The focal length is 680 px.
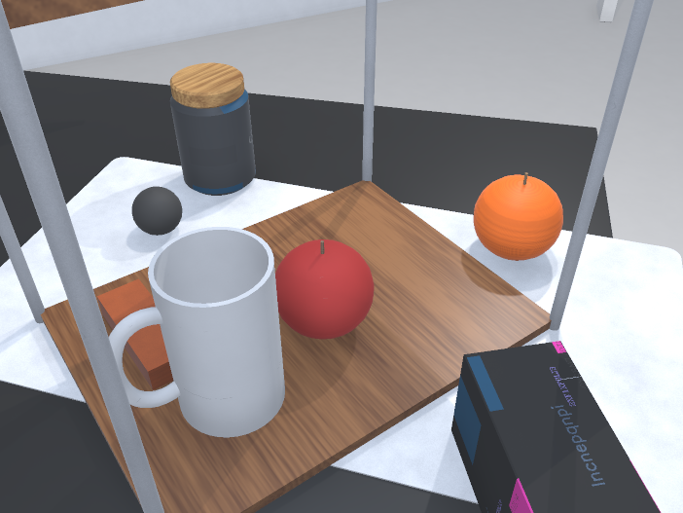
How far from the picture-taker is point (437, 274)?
1.805ft

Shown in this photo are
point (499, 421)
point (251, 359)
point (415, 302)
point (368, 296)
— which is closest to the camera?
point (499, 421)

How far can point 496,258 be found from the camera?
0.579 metres

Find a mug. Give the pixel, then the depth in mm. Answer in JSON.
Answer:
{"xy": [213, 337], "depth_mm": 373}

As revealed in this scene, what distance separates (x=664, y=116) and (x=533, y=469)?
2.300m

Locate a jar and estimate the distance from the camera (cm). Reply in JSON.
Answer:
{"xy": [213, 128], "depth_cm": 60.0}

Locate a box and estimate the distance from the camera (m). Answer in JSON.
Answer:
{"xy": [547, 456], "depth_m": 0.343}

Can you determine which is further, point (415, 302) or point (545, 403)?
point (415, 302)

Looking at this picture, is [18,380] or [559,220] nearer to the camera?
[18,380]

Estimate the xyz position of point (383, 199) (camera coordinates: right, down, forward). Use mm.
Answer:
(39, -54, 633)

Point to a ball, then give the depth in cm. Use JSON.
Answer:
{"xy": [157, 210], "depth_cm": 57.6}

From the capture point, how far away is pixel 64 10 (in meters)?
0.193

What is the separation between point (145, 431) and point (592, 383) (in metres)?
0.304

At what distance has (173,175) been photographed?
680 mm

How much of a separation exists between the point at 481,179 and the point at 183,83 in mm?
298

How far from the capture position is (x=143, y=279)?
0.547 m

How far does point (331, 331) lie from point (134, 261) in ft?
0.681

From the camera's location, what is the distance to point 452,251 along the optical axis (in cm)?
57.3

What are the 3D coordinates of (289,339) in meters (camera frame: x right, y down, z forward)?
(-0.038, 0.060, 0.496)

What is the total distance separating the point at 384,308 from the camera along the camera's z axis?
521mm

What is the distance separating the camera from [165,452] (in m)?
0.423
